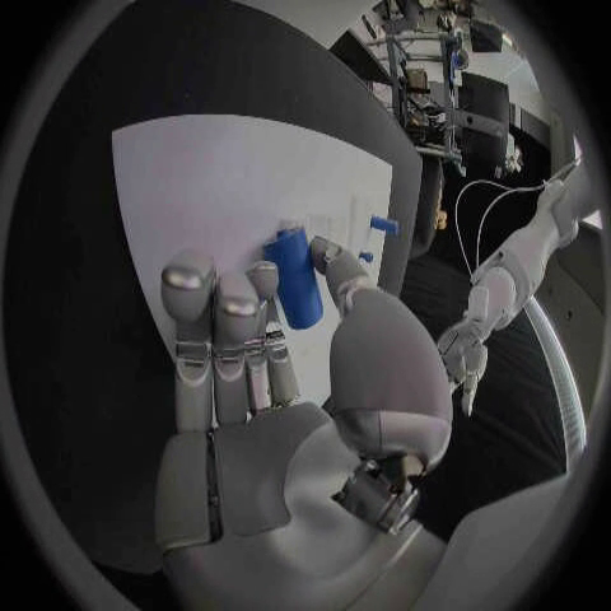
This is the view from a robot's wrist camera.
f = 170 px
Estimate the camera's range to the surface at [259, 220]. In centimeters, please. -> 12.1 cm
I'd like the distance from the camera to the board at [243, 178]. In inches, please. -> 4.0 in
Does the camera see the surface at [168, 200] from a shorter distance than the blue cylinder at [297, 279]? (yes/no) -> yes
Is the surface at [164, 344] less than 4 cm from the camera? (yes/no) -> no
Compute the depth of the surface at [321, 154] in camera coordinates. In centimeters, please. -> 14.0 cm
